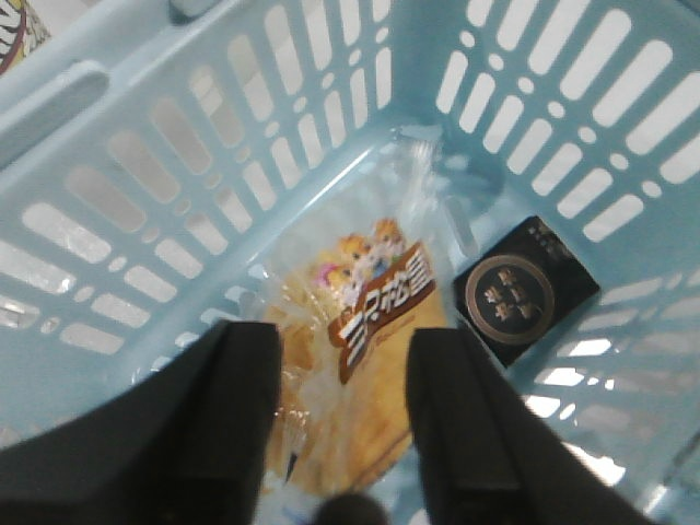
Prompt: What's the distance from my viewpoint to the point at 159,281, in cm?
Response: Roughly 28.5 cm from the viewpoint.

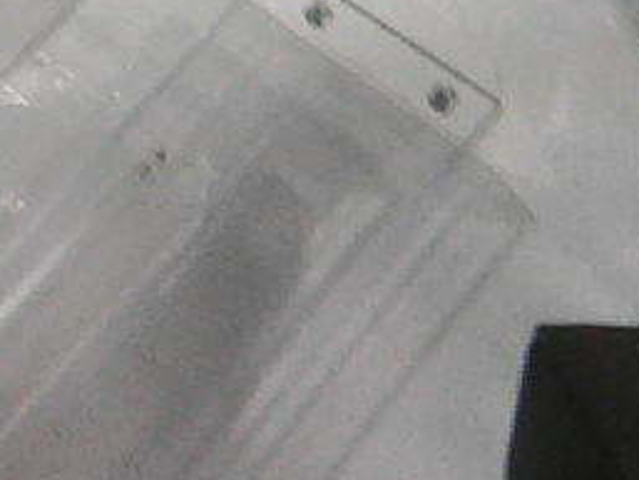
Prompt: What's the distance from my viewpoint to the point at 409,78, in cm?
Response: Roughly 38.5 cm from the viewpoint.

